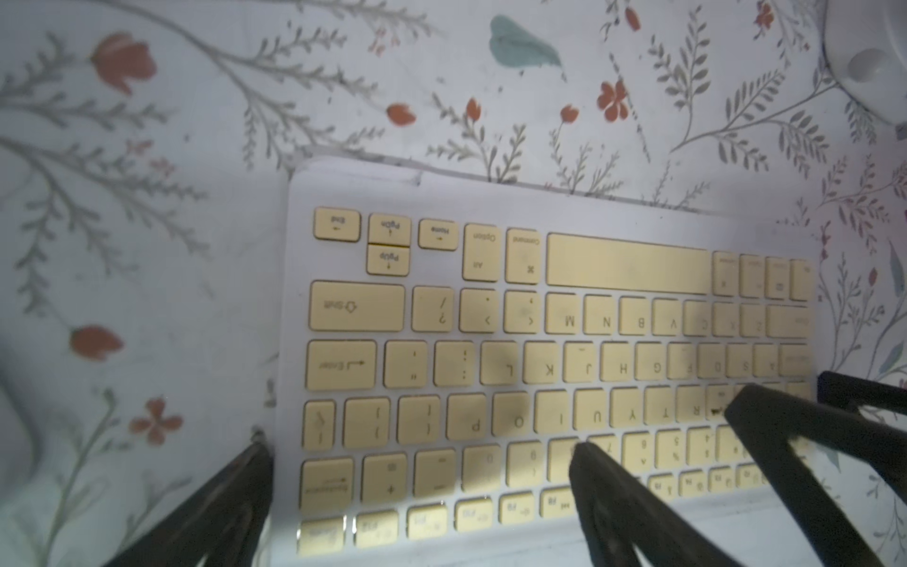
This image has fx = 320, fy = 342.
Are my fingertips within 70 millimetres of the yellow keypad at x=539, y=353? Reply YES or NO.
YES

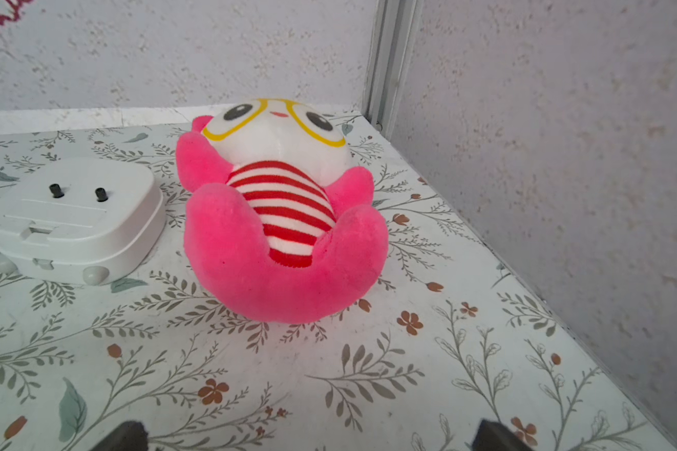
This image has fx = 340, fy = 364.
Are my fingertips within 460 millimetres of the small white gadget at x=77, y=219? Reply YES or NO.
YES

